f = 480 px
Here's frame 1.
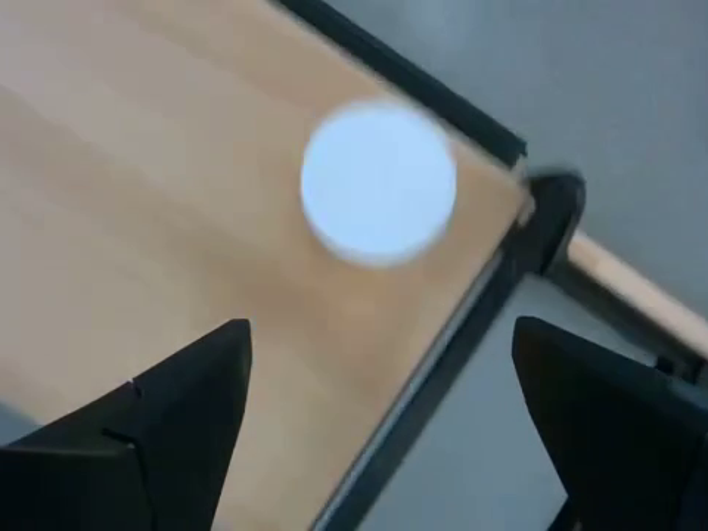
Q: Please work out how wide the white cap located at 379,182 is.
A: Approx. 4.4 centimetres.
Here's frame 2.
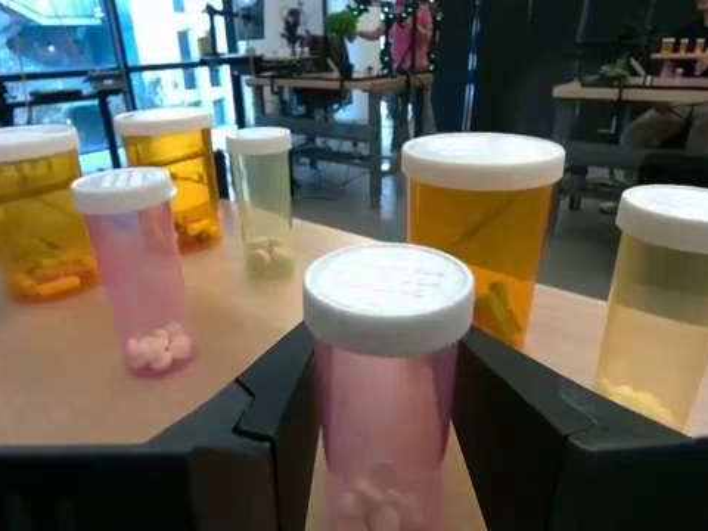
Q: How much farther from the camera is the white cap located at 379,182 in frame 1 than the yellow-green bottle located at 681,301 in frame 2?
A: 3.2 centimetres.
